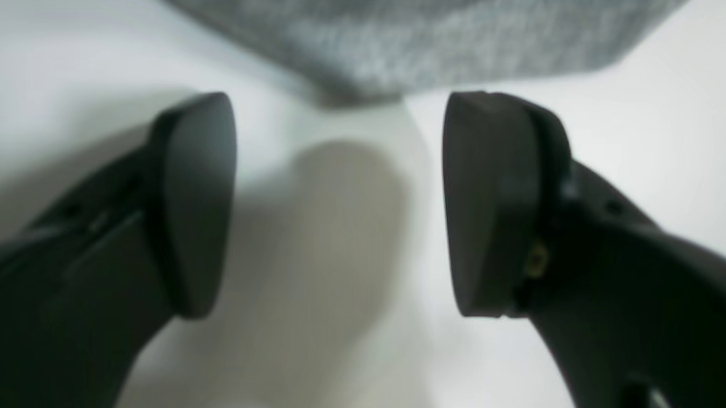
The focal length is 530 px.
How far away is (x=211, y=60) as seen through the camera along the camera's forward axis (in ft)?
0.409

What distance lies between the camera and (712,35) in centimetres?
14.8

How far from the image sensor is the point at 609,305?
2.97 inches

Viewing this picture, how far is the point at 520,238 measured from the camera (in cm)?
8.1

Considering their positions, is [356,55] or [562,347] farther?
[356,55]

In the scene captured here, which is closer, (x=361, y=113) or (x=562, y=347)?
(x=562, y=347)

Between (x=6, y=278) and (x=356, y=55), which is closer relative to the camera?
(x=6, y=278)

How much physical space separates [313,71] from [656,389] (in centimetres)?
9.4

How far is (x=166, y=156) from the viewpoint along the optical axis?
0.270 ft

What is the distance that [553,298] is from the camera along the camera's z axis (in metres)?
0.087

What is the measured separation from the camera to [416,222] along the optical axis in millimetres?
131

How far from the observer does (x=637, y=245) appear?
7.0cm

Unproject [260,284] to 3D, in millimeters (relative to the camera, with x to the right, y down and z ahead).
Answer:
(-24, 18, 123)

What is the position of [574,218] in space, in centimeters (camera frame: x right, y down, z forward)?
(3.1, 0.2, 7.9)

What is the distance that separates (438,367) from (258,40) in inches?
3.51

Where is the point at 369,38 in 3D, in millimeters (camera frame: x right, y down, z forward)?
(1, -41, 126)

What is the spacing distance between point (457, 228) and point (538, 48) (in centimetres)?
6.2

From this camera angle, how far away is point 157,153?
0.083m

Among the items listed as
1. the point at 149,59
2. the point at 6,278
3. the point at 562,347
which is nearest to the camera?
the point at 6,278

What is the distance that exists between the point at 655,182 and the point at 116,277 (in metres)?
0.129

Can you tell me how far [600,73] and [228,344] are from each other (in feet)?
0.383

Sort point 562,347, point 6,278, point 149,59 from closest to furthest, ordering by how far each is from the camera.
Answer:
point 6,278, point 562,347, point 149,59
